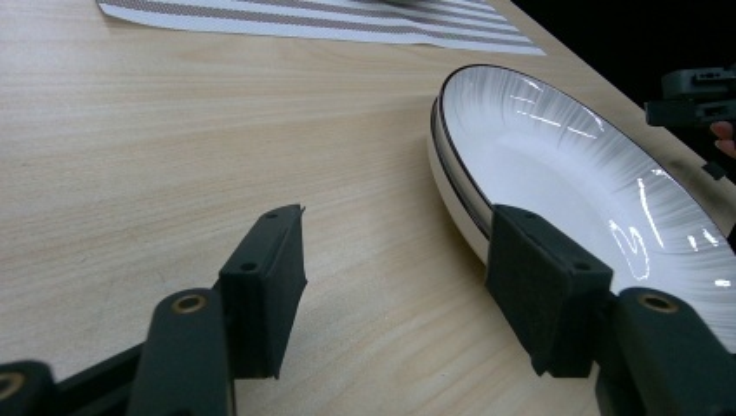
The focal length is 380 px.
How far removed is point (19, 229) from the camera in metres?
0.110

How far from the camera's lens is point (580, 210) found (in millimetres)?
236

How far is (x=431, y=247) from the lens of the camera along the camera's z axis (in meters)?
0.173

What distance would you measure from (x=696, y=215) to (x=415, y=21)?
255mm

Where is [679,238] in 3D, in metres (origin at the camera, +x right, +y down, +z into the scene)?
(0.181, 0.017, 0.217)

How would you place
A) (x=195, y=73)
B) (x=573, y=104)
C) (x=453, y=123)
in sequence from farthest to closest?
1. (x=573, y=104)
2. (x=453, y=123)
3. (x=195, y=73)

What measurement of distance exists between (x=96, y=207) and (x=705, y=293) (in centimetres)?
27.5

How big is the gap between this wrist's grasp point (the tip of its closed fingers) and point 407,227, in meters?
0.061

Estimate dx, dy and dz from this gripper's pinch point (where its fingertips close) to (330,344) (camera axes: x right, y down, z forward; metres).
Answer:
(-0.022, 0.038, 0.012)

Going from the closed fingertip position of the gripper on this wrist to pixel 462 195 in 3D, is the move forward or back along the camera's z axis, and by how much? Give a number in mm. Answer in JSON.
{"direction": "forward", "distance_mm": 35}

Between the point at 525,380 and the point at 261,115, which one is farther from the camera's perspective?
the point at 261,115

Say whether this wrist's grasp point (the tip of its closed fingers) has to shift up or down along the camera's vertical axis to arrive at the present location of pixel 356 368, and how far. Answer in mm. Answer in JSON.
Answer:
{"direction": "down", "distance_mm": 46}

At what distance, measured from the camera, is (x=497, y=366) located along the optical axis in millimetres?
147

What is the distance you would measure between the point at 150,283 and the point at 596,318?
0.389 ft

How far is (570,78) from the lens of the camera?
1.365 ft

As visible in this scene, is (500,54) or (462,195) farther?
(500,54)

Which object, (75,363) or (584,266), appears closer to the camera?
(584,266)

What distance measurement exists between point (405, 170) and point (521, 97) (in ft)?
0.339

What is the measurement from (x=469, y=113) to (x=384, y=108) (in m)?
0.051

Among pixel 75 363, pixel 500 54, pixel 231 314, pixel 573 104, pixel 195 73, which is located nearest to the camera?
pixel 231 314

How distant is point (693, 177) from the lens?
38.4 centimetres

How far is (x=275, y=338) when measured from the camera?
75 mm

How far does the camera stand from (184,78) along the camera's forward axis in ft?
0.575

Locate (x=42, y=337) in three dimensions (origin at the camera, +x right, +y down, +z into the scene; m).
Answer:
(-0.084, 0.033, 0.097)

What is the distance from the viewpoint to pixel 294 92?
0.202 meters

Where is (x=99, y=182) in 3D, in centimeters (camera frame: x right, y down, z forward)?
(-9.2, -0.9, 12.8)

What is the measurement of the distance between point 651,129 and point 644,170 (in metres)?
0.250
